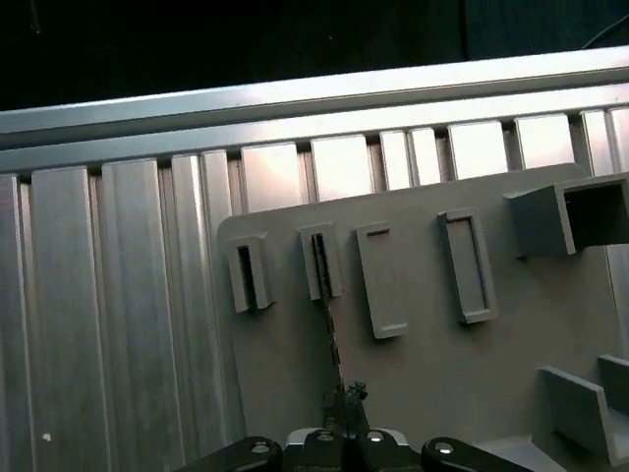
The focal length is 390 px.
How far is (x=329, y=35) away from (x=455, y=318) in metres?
1.031

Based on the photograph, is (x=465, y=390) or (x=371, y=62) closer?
(x=465, y=390)

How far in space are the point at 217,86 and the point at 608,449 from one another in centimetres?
106.1

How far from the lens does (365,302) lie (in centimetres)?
20.8

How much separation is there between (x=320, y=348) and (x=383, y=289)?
46 mm

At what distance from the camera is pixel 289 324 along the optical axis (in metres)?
0.208

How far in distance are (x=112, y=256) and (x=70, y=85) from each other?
40.78 inches

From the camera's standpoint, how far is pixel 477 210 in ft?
0.658

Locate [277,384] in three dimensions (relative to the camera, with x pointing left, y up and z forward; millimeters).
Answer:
(19, -76, 206)

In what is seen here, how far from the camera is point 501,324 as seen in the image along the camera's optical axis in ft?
0.686

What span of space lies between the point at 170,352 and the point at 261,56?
995 millimetres

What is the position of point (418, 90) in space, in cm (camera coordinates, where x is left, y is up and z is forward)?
(-6.0, 8.6, 22.2)

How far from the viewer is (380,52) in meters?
1.047

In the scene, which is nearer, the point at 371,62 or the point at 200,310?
the point at 200,310

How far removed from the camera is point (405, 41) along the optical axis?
1.052 meters

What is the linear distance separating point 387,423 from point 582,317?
0.121 m

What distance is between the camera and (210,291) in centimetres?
21.2

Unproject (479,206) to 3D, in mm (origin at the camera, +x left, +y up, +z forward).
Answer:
(-91, 19, 213)

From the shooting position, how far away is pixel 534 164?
0.221 metres

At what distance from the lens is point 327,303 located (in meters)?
0.188

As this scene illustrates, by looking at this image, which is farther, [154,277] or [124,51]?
[124,51]
